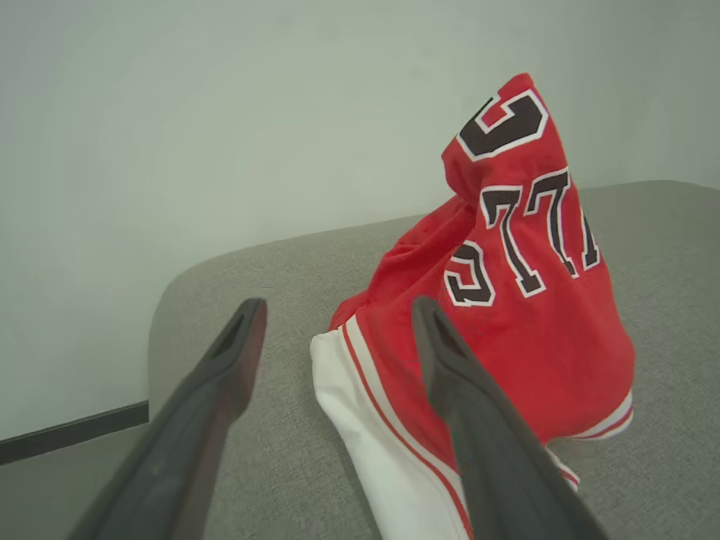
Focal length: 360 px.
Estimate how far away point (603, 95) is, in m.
0.581
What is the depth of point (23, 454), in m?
0.536
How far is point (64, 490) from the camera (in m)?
0.498
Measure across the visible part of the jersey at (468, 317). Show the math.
Physical size ≈ 16.5 cm
Edges: (315, 392), (601, 254)
Size in the image = sqrt((601 - 315)^2 + (392 - 254)^2) = 318 px
